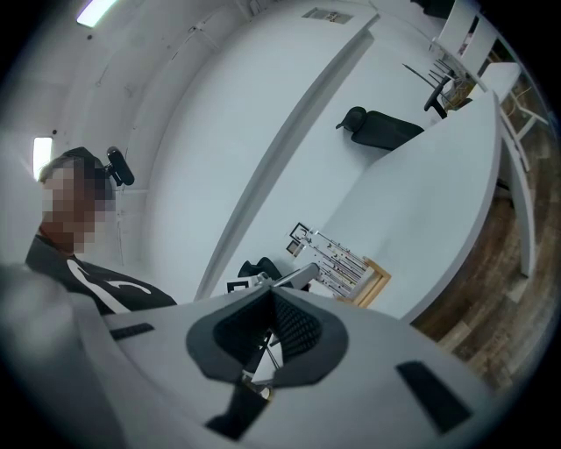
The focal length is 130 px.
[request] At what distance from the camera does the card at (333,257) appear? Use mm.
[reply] Maybe 251 mm.
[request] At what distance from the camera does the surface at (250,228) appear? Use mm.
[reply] Maybe 1262 mm.
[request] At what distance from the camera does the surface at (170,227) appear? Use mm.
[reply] Maybe 1483 mm.
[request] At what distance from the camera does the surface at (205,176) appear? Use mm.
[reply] Maybe 1177 mm.
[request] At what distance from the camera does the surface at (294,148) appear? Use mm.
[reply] Maybe 1024 mm.
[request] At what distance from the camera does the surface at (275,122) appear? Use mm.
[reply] Maybe 893 mm.
